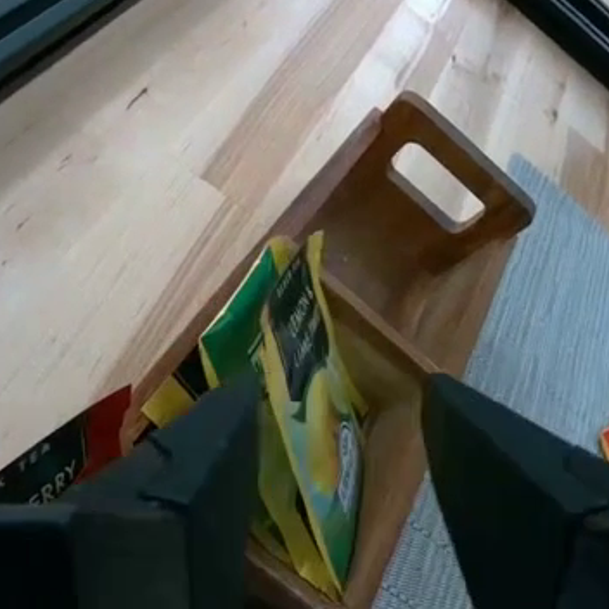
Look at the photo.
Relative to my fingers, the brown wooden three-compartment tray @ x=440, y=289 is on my right.
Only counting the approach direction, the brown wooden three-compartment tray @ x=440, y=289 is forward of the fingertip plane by twelve centimetres.
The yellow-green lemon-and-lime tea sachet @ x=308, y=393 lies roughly three centimetres from the fingertips.
